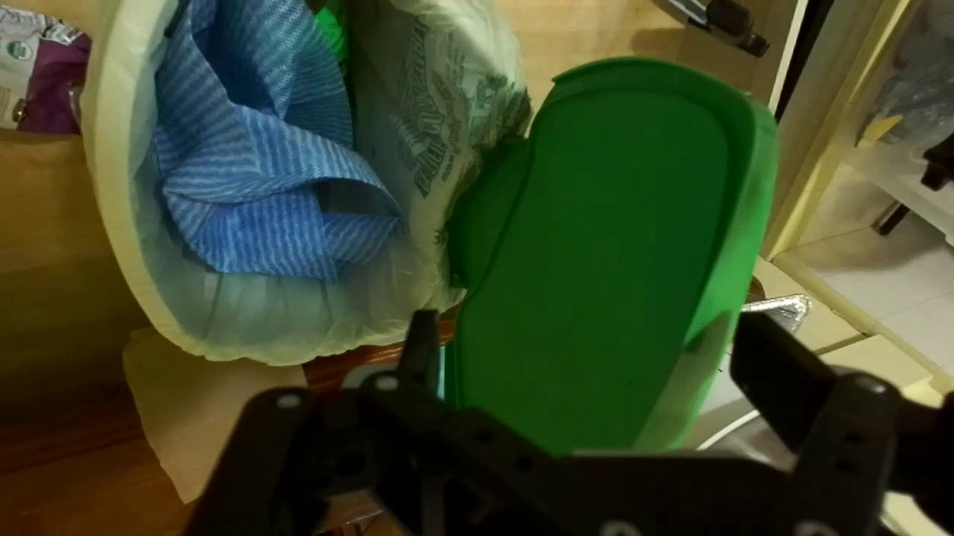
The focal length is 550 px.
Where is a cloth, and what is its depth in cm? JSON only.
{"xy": [268, 230], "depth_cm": 35.5}
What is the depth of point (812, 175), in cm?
89.0
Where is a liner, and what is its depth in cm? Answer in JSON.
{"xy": [387, 96], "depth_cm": 35.7}
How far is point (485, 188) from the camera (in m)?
0.332
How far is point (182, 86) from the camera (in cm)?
27.9
